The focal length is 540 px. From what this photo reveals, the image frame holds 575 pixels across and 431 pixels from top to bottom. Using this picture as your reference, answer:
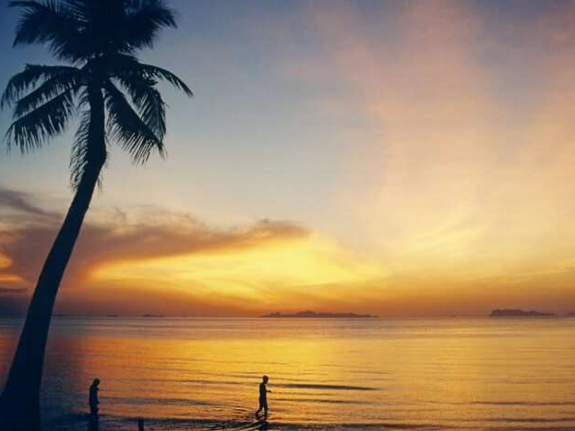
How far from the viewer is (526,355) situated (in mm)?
71489

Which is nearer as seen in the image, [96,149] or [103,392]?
[96,149]

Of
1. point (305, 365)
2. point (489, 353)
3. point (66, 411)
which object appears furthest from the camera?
point (489, 353)

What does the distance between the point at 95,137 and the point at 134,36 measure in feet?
13.2

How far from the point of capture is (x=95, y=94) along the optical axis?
18.3 meters

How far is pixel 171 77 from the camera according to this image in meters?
19.2

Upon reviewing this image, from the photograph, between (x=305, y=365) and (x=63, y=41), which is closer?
(x=63, y=41)

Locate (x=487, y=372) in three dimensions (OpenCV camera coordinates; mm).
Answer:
(19511, 15290, 52822)

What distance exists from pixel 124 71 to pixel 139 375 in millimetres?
37633

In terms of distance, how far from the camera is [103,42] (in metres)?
18.5

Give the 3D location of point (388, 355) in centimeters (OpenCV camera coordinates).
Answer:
(1432, 1998, 7725)

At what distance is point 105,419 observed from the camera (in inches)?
1133

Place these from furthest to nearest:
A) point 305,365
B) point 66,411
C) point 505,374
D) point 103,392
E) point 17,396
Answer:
point 305,365
point 505,374
point 103,392
point 66,411
point 17,396

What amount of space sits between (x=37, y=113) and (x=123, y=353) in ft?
214

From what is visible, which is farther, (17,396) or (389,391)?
(389,391)

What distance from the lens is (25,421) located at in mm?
15492

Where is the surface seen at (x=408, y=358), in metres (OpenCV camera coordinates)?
(15.89, 18.81, 71.31)

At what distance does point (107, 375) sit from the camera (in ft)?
164

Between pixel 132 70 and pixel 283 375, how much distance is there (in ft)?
129

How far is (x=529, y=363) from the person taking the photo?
61226mm

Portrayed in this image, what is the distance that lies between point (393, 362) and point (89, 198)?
183ft

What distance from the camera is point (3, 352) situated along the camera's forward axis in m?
75.4

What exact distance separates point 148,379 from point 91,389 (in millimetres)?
20355
